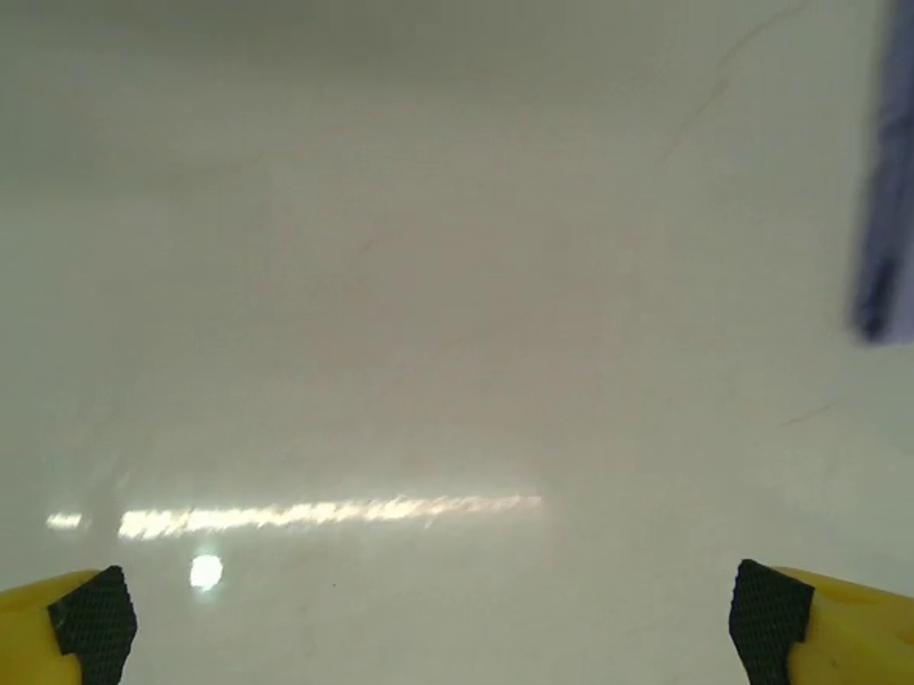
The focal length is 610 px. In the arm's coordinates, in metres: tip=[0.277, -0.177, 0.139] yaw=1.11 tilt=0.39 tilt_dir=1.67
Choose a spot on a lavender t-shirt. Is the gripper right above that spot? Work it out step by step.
Lavender t-shirt: pixel (888, 233)
Going straight down, the gripper lands at: (308, 395)
Gap right in the image ≈ 0.251 m
Gap up in the image ≈ 0.046 m
Image right, in the arm's axes = (cos(yaw), sin(yaw)) = (cos(1.11), sin(1.11)) = (0.445, 0.896)
Image up, in the arm's axes = (-sin(yaw), cos(yaw)) = (-0.896, 0.445)
Move = gap right × image right + gap up × image up = 0.251 × (0.445, 0.896) + 0.046 × (-0.896, 0.445) = (0.070, 0.245) m
Target = tip + move = (0.277, -0.177) + (0.070, 0.245) = (0.347, 0.068) m
Distance to move = √(0.070² + 0.245²) = 0.255 m
Lined up (within 0.02 m)? 0.255 ≥ 0.02, so no
